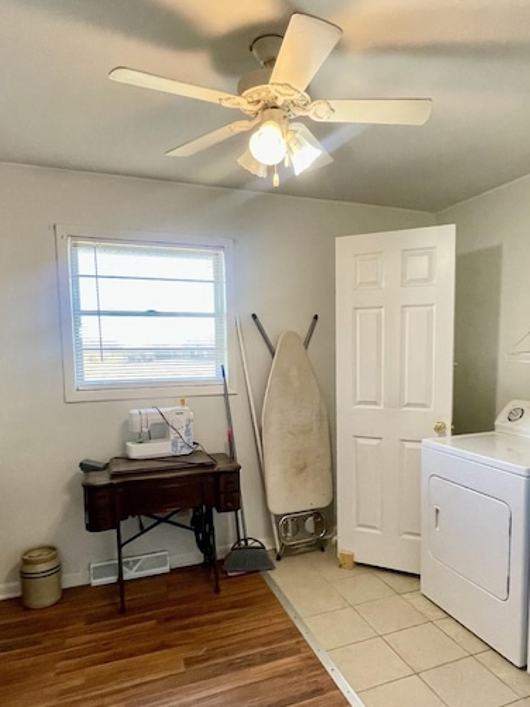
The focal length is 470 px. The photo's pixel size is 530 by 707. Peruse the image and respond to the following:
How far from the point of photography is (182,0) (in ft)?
4.90

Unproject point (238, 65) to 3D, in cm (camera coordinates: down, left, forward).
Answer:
(-100, 7, 181)

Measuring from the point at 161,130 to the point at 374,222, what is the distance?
5.72 feet

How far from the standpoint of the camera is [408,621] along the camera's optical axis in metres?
2.23

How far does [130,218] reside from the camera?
3.02m

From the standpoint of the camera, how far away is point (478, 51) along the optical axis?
5.44 feet

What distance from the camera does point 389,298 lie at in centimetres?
278

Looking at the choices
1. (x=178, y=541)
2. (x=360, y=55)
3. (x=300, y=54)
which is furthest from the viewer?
(x=178, y=541)

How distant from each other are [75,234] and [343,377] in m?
1.77

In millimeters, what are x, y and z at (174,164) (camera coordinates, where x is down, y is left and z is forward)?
(-1003, 471, 2769)

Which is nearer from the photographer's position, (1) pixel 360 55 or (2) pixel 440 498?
(1) pixel 360 55

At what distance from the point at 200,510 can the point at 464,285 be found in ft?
7.78

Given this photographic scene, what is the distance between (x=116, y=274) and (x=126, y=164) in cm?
61

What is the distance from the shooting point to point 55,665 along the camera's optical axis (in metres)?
2.12

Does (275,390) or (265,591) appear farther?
(275,390)

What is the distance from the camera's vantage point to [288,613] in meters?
2.40

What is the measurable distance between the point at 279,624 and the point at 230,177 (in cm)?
253

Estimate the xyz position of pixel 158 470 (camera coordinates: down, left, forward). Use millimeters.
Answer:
(673, 577, 2644)

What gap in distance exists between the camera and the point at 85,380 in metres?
2.95

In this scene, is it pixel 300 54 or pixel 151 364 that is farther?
pixel 151 364

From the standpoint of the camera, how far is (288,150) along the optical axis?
177cm

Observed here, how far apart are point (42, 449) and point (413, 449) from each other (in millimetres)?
2174

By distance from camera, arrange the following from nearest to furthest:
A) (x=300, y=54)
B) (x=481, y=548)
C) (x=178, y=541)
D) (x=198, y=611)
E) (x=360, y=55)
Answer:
(x=300, y=54), (x=360, y=55), (x=481, y=548), (x=198, y=611), (x=178, y=541)
